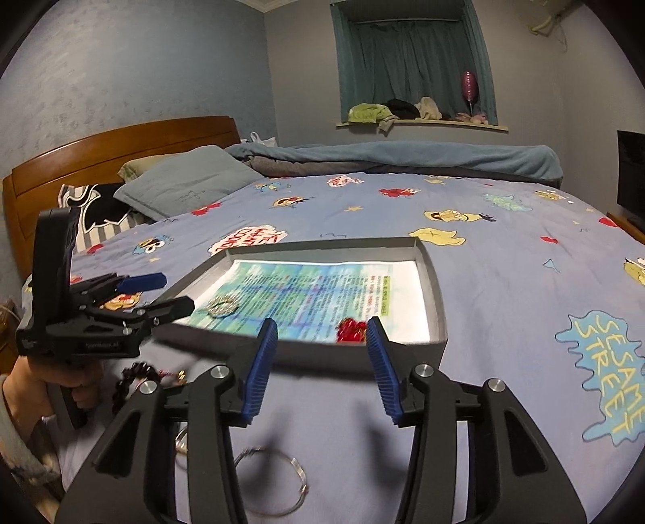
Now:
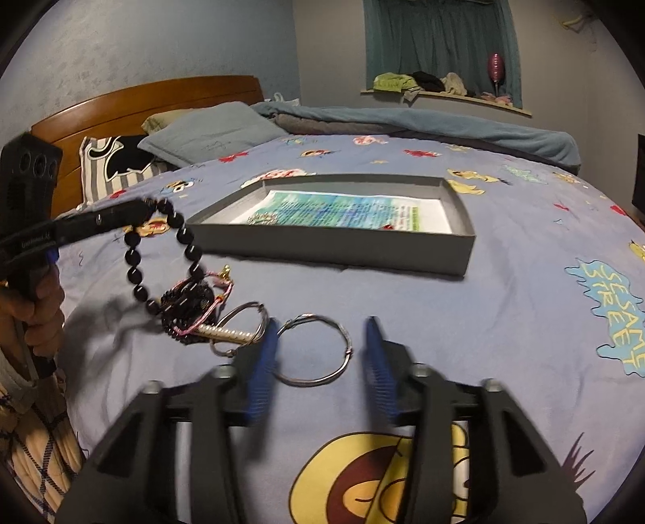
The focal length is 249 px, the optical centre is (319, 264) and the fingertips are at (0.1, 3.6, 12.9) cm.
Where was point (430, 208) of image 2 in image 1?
[403, 275]
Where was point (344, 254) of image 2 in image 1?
[298, 361]
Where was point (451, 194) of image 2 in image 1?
[426, 260]
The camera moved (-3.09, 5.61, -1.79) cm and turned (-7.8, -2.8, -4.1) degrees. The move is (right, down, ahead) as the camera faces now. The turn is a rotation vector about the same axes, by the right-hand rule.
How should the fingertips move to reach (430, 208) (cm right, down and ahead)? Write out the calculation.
Same point in image 1: (403, 275)
Lens distortion: too large to triangulate
Estimated depth ≈ 29.5 cm
Right of the camera ≈ 14.4 cm
Down from the camera ≈ -7.3 cm
From the fingertips = (right, down, depth) - fingertips = (14.4, -7.3, 29.5) - (0.1, 3.6, 12.9) = (14.3, -10.9, 16.6) cm
Would the fingertips close on that exact spot? no
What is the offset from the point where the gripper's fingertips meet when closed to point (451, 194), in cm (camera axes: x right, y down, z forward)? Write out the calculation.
Same point in image 1: (426, 260)
Lens distortion: too large to triangulate
Estimated depth ≈ 25.7 cm
Right of the camera ≈ 15.7 cm
Down from the camera ≈ -8.3 cm
From the fingertips = (right, down, depth) - fingertips = (15.7, -8.3, 25.7) - (0.1, 3.6, 12.9) = (15.6, -11.9, 12.8) cm
Would the fingertips close on that exact spot? no
